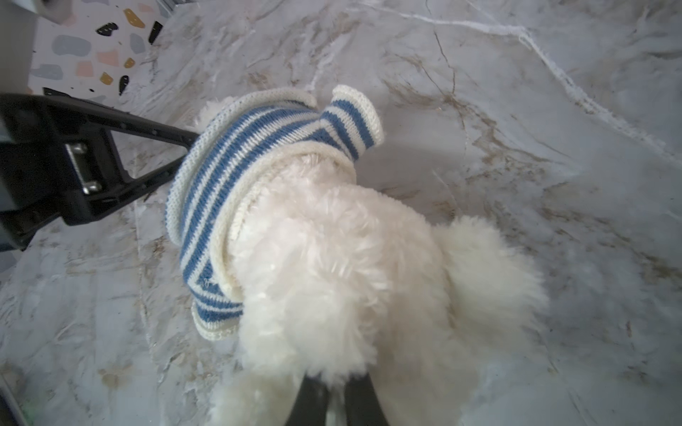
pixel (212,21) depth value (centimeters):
47.8
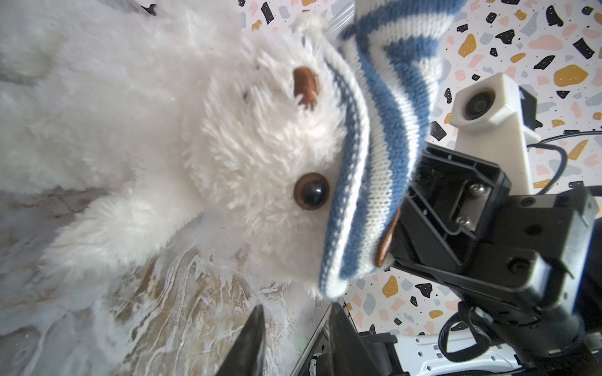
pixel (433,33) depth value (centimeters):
7.6
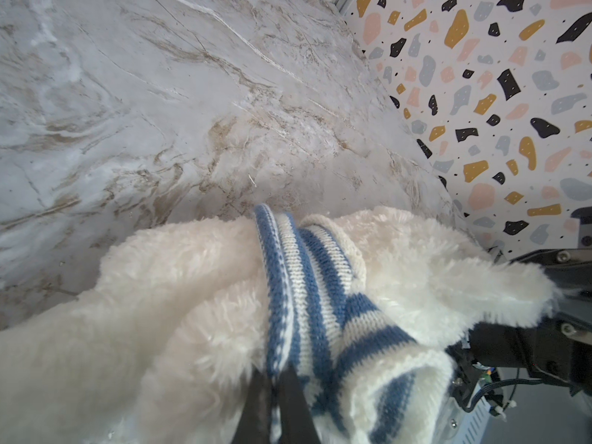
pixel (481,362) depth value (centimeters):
40.0
